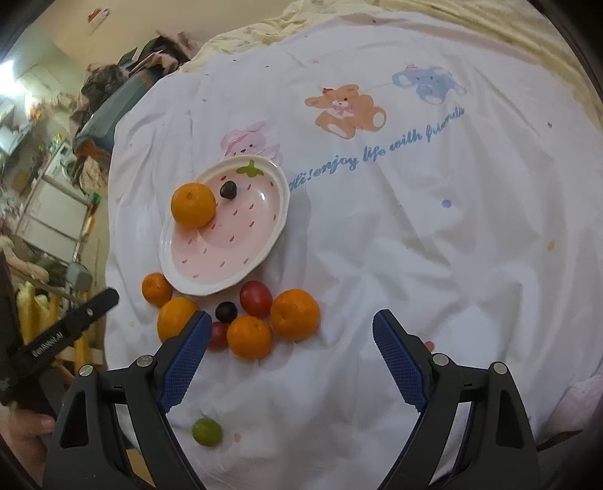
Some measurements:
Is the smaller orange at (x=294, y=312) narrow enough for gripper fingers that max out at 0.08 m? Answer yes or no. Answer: Yes.
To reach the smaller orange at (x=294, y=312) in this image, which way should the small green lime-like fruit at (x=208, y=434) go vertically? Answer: Up.
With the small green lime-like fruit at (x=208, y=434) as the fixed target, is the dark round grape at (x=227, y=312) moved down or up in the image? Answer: Down.
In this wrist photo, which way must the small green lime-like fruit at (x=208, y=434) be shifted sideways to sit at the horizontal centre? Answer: Right.
